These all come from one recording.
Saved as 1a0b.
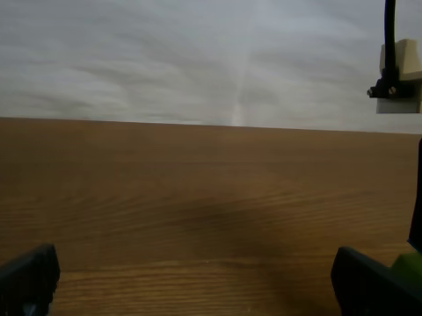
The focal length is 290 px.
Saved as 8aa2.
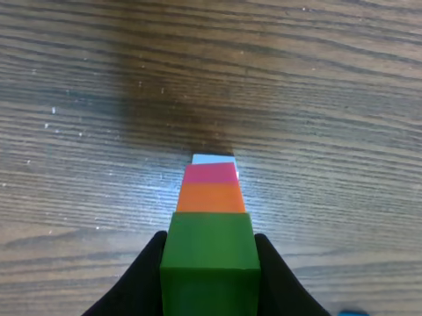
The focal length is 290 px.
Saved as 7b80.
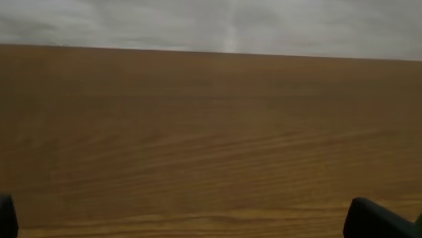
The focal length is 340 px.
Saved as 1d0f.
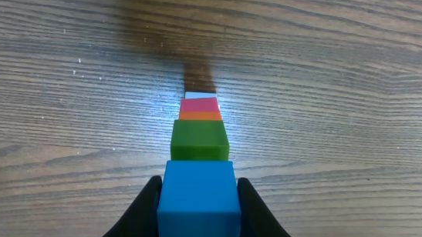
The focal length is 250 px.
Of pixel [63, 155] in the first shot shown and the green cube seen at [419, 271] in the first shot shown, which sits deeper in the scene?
Pixel [63, 155] in the first shot shown

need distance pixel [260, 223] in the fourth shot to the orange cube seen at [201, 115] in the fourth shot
9 cm

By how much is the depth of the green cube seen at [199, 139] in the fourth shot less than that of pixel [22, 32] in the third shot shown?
44 cm

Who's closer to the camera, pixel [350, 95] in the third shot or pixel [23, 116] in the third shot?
Pixel [23, 116] in the third shot

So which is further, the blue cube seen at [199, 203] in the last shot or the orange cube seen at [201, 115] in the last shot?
The orange cube

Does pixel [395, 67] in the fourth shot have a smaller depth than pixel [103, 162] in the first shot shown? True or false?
True

